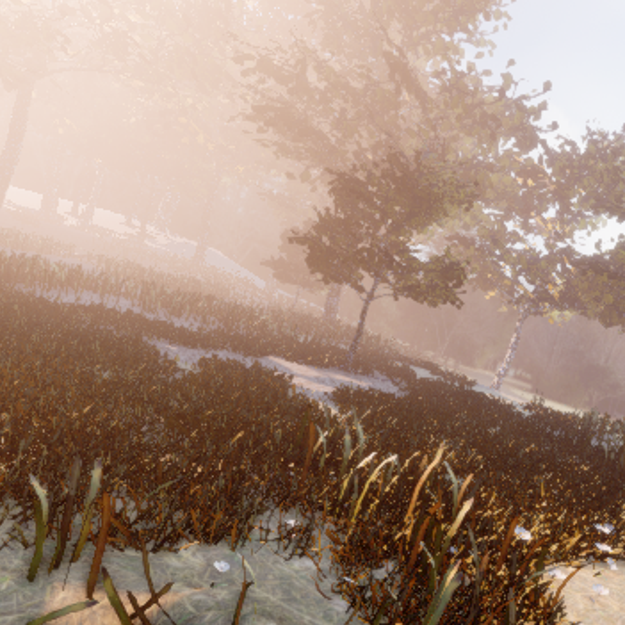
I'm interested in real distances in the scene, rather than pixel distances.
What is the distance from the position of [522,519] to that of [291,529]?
3888 millimetres

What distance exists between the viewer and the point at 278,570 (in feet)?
19.2

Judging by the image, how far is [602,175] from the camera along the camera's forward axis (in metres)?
37.5

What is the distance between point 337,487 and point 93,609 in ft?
13.5

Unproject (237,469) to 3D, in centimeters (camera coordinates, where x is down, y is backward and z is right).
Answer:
(211, -774, -93)

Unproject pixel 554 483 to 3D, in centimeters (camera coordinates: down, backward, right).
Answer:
(374, -1151, 531)

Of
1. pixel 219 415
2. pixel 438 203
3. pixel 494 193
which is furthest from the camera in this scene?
pixel 494 193

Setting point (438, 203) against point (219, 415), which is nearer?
point (219, 415)

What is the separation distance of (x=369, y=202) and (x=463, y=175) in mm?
16952

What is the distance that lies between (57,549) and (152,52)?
4620 centimetres

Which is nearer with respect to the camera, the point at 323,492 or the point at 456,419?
the point at 323,492

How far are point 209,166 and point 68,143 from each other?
15.3m

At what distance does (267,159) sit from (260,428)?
54620mm

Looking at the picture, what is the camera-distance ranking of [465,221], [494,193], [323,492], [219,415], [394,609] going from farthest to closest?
1. [494,193]
2. [465,221]
3. [219,415]
4. [323,492]
5. [394,609]

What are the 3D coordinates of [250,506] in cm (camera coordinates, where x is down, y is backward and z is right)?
(232, -686, -69)

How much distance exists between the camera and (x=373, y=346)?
35096 millimetres

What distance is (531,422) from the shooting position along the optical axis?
1996cm

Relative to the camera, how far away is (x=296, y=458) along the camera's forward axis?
9185 mm

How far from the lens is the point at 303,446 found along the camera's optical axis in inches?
366

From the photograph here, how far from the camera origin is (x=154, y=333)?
18450 millimetres

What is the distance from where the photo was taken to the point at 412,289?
70.1ft

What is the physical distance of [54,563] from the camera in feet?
16.3

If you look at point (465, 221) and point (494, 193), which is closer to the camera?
point (465, 221)
